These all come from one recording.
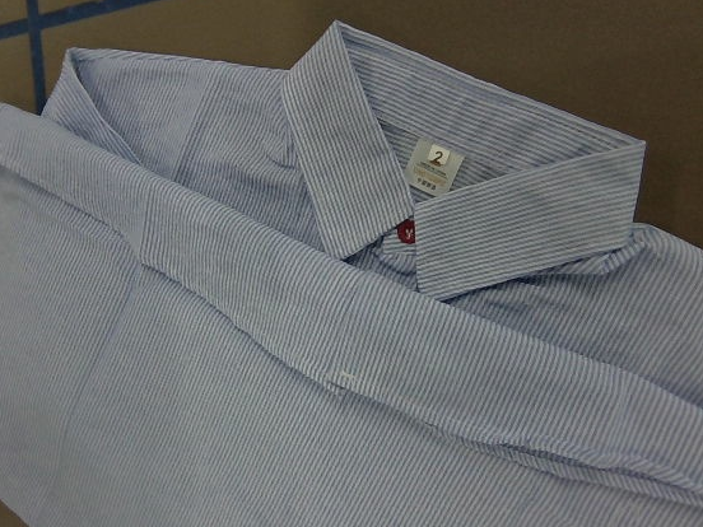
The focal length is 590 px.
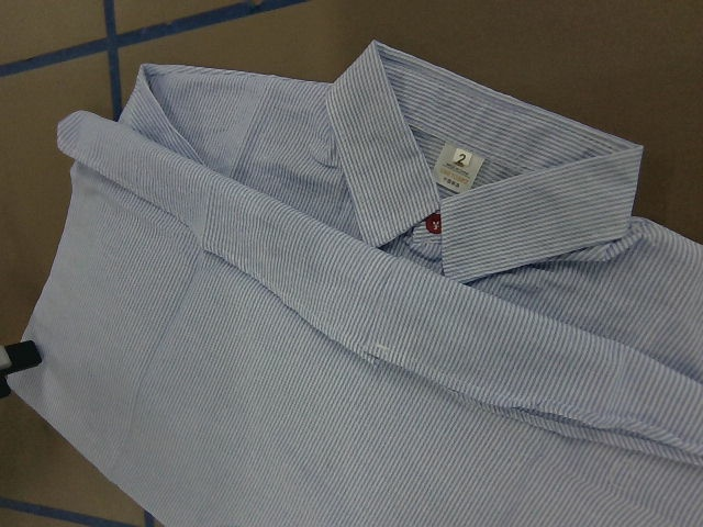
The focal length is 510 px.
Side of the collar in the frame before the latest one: right.
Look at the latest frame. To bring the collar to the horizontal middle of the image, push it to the left.
